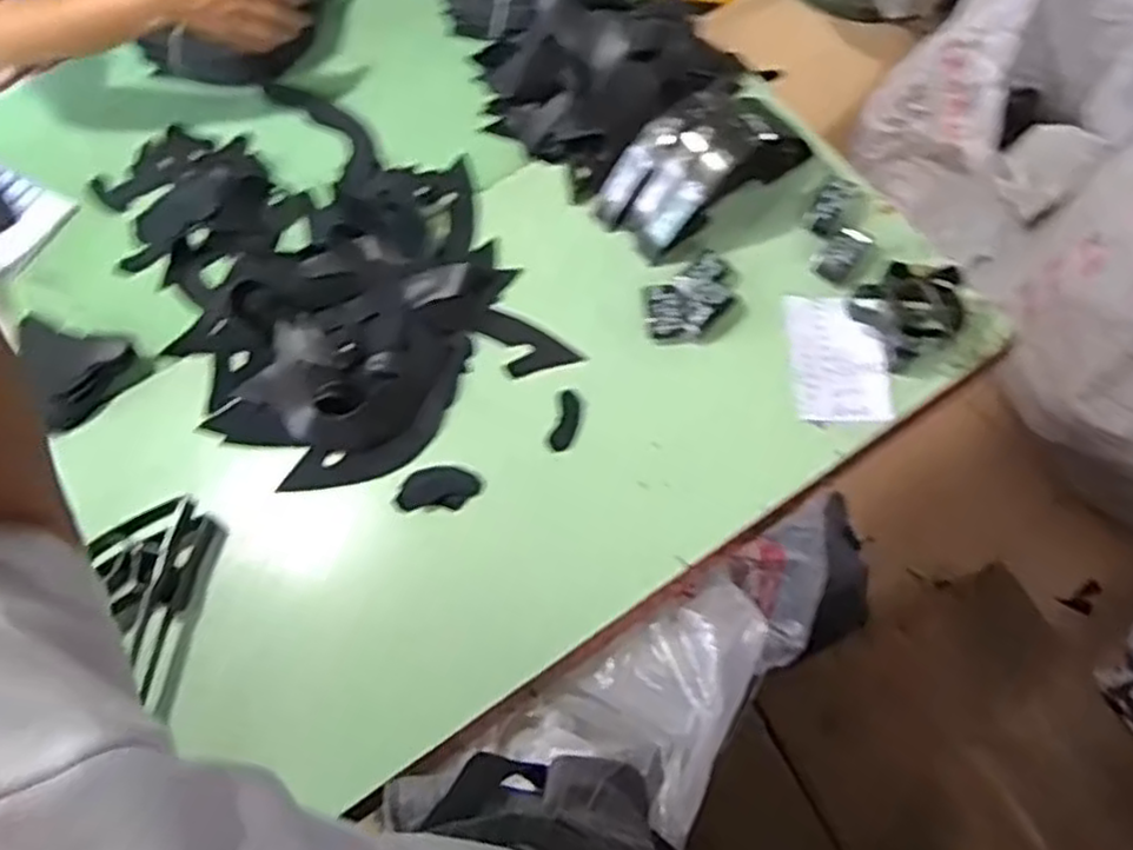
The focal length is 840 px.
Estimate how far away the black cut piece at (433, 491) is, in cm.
90.5
